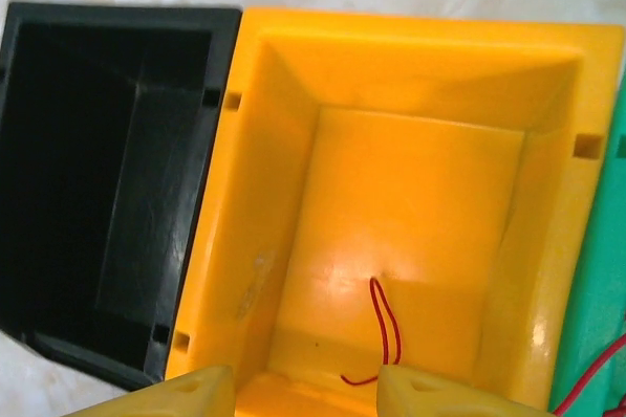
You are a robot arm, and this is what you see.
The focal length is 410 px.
[request] Which half of the picture would contain the black bin @ (108, 93), right or left, after a flip that keeps the top and bottom edges where they are?
[reply] right
[request] Which side of the black bin @ (108, 93) do I nudge, left or right, so it ends up closer to the middle of the image?
[reply] left
